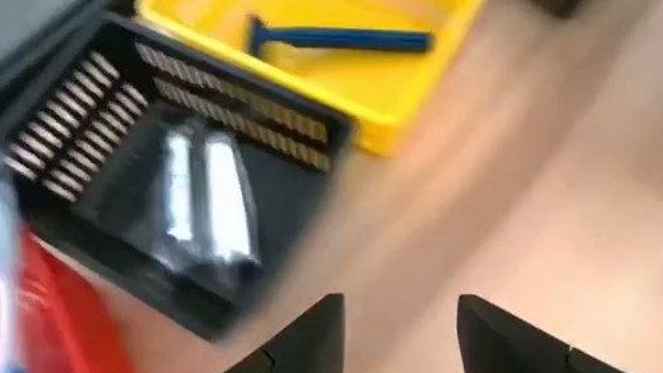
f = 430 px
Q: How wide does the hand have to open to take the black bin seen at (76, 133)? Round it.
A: About 11 cm.
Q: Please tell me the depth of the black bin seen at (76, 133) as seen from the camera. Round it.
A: About 23 cm.
